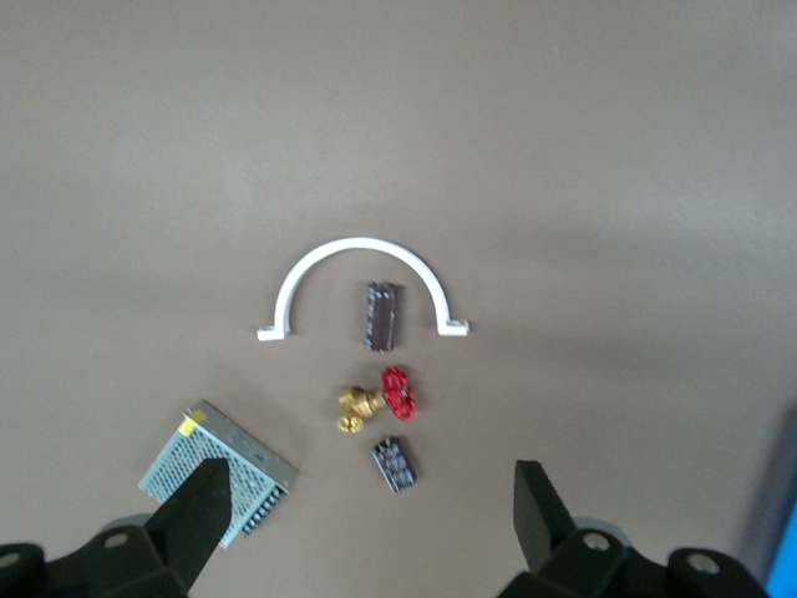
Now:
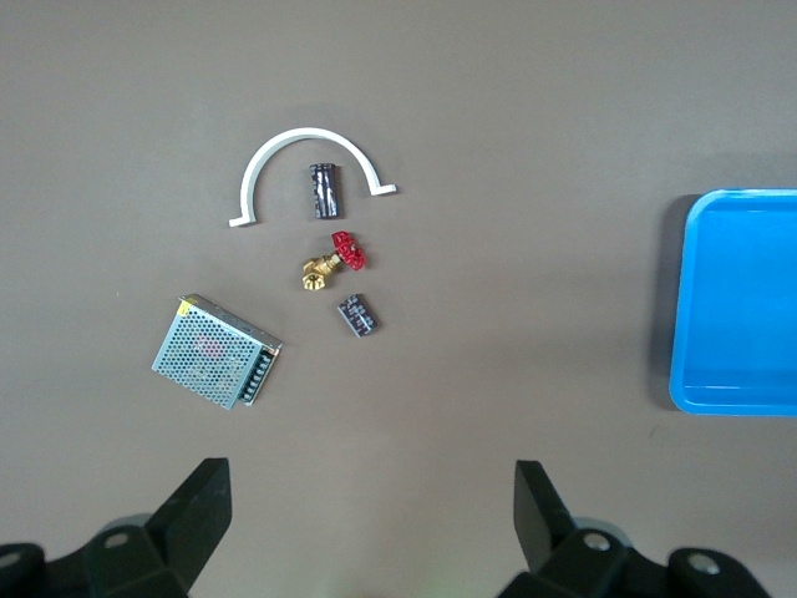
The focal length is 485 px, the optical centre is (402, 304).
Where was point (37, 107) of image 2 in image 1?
[44, 154]
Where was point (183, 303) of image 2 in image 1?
[188, 420]
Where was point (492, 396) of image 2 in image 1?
hidden
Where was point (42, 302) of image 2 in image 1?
[19, 378]
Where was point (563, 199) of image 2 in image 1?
[669, 372]
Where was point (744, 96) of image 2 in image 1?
out of view
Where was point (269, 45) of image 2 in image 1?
[341, 126]
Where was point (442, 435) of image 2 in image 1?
out of view
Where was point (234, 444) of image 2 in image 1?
[219, 576]
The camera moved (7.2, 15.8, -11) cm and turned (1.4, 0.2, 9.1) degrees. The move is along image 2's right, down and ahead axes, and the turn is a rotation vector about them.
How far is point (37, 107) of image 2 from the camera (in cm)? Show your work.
Same point in image 1: (44, 154)
Lens distortion: small
Without the rotation = (44, 154) rotated by (-1.4, -0.2, -9.1) degrees = (25, 225)
Shift in y = 225 - 107 = 118 px
Pixels from centre = 225 - 304 = -79 px
Depth = (focal length * move down - pixels from centre * move ahead) / shift = (485 * 15.8 - (-79) * (-11)) / 118 = (7663 - 869) / 118 = 6794 / 118 = 57.6 cm
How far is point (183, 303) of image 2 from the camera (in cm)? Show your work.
Same point in image 1: (188, 420)
Lens distortion: small
Without the rotation = (188, 420) rotated by (-1.4, -0.2, -9.1) degrees = (207, 466)
Shift in y = 466 - 303 = 163 px
Pixels from centre = 466 - 304 = 162 px
Depth = (focal length * move down - pixels from centre * move ahead) / shift = (485 * 15.8 - 162 * (-11)) / 163 = (7663 - (-1782)) / 163 = 9445 / 163 = 57.9 cm
